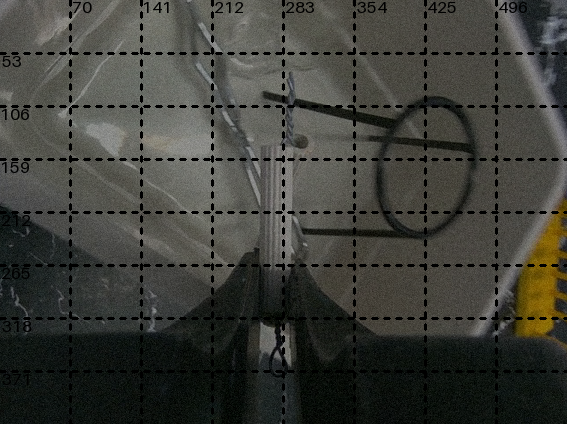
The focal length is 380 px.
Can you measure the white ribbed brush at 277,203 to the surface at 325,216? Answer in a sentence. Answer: The distance separating the white ribbed brush at 277,203 and the surface at 325,216 is roughly 22.1 centimeters.
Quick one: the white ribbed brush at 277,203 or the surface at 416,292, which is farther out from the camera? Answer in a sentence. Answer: Of the surface at 416,292 and the white ribbed brush at 277,203, the more distant from the viewpoint is the surface at 416,292.
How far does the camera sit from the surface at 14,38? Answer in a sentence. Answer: From the lens, the surface at 14,38 is about 11.2 centimeters away.
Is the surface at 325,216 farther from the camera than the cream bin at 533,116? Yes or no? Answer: Yes.
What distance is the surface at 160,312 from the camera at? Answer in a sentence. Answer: Looking through the camera, the surface at 160,312 is about 28.4 centimeters away.
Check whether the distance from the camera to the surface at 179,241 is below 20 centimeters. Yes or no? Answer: No.
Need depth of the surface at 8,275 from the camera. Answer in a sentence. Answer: Looking through the camera, the surface at 8,275 is about 23.1 centimeters away.
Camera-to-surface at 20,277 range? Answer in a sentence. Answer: The surface at 20,277 appears at a camera distance of 23.4 centimeters.
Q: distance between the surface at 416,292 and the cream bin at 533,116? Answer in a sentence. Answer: From the surface at 416,292 to the cream bin at 533,116 it is 13.8 centimeters.
